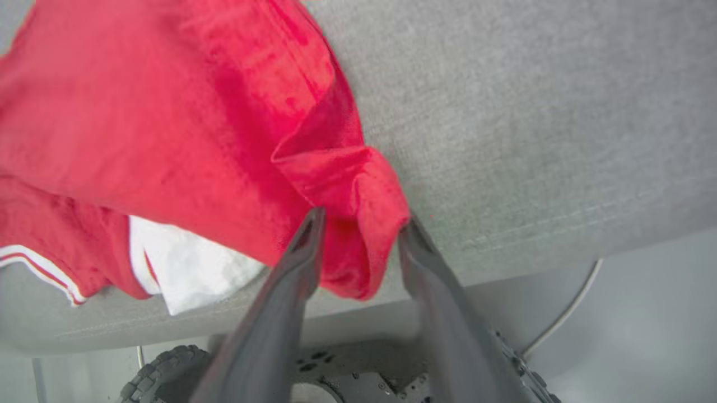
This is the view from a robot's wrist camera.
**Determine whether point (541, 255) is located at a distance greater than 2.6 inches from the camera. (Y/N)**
Y

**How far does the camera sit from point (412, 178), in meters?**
0.132

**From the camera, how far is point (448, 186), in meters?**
0.129

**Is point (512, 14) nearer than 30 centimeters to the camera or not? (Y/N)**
Y

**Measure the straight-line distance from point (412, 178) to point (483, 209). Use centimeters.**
3.6

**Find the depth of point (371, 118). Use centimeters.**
13.0

